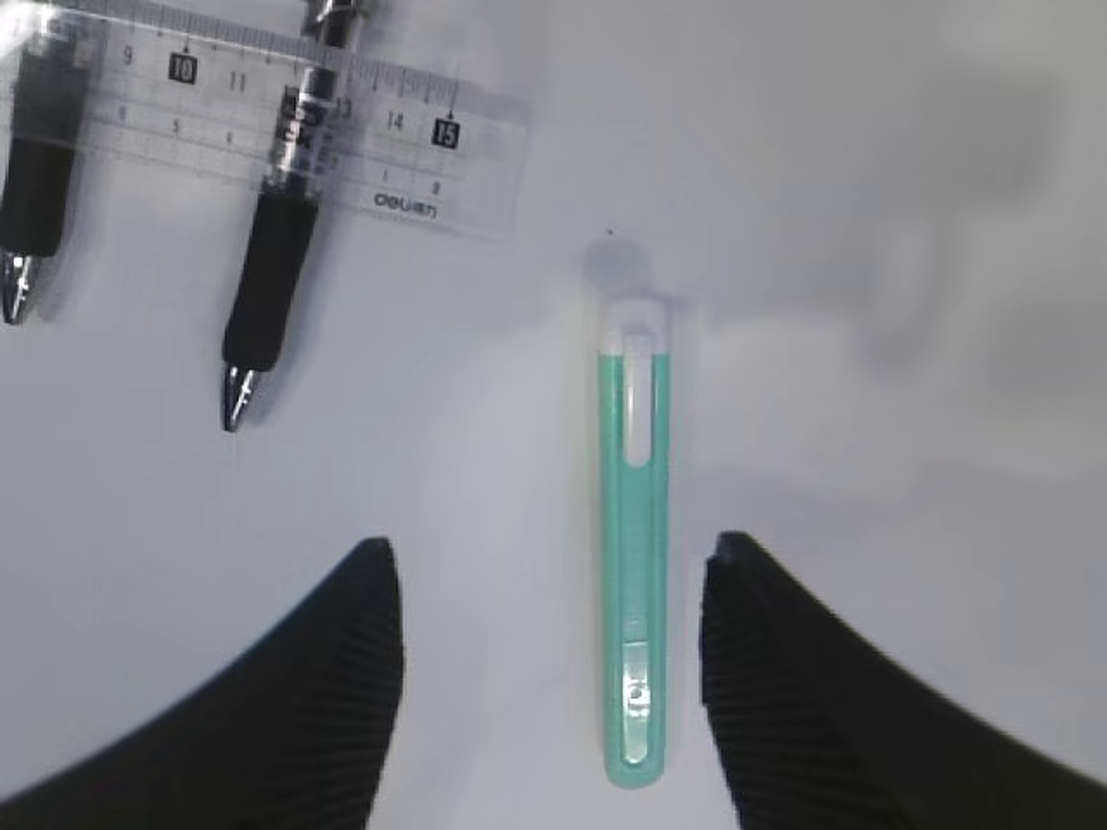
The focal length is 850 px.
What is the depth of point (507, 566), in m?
0.205
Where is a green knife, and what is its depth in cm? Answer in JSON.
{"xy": [633, 552], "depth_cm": 19.6}
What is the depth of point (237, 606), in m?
0.204
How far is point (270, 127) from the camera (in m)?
0.170
